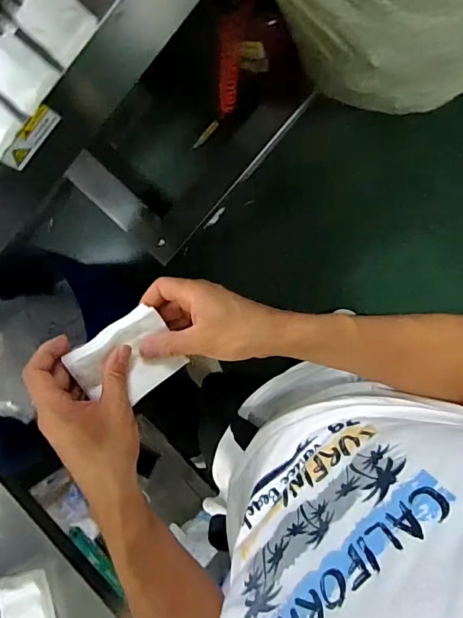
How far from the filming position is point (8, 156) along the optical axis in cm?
63.6

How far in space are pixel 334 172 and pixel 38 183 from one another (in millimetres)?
944

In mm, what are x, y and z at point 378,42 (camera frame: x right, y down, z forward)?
(265, -481, 810)

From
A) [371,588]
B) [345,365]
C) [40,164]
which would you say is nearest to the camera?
[371,588]

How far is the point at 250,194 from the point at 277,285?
13.02 inches

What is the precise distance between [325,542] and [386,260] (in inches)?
53.85

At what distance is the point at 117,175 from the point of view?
135.1cm

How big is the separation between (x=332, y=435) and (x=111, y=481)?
201 millimetres

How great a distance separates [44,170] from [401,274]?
1207 mm

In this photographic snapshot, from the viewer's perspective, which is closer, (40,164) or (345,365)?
(345,365)

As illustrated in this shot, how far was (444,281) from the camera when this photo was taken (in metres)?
1.479

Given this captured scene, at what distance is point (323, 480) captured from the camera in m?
0.359

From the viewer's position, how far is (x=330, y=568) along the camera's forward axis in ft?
0.902

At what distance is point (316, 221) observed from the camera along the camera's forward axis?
60.96 inches

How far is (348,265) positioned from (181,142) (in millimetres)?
702

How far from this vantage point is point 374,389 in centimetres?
48.3

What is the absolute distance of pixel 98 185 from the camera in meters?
1.341

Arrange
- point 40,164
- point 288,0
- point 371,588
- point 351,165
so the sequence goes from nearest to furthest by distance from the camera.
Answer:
point 371,588
point 288,0
point 40,164
point 351,165

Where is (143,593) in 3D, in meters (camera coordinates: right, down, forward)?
(-0.078, 0.251, 0.384)

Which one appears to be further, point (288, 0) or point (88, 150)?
point (88, 150)

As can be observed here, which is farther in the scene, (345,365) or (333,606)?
(345,365)

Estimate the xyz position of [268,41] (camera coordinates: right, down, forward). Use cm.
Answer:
(10.4, -77.0, 128.4)

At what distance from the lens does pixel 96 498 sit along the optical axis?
37.6 centimetres
